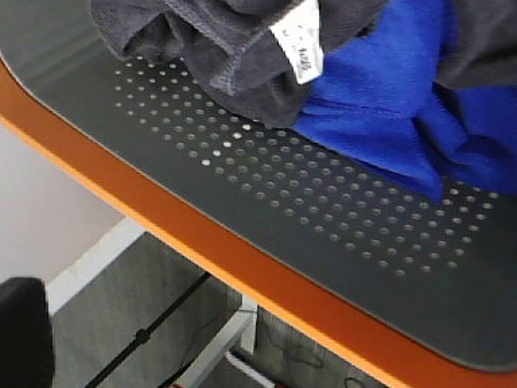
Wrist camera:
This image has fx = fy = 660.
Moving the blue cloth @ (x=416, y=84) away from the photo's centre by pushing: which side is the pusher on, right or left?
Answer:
Left
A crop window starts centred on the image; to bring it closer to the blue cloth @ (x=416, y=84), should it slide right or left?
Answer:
Right
